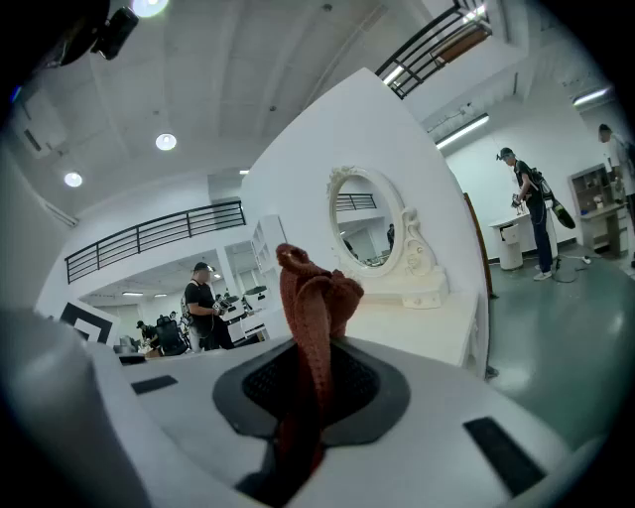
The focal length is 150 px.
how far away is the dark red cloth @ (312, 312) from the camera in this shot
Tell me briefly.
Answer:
The camera is 8.4 cm from the dark red cloth @ (312, 312).
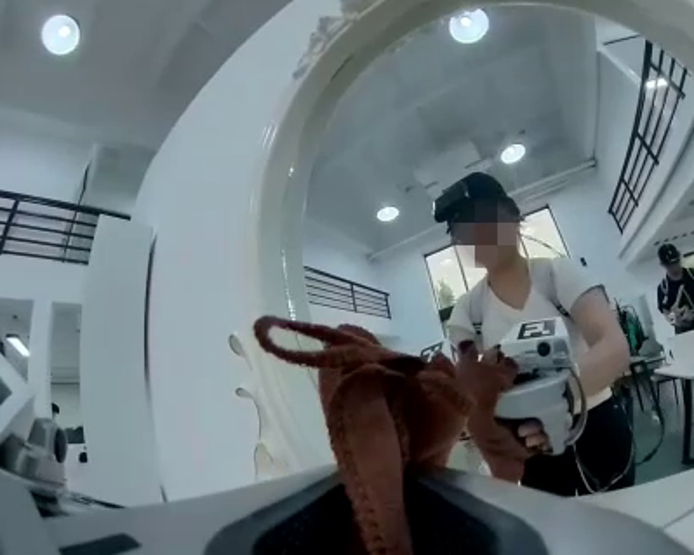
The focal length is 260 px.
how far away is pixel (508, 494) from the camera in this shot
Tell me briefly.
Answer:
The camera is 4.9 cm from pixel (508, 494).
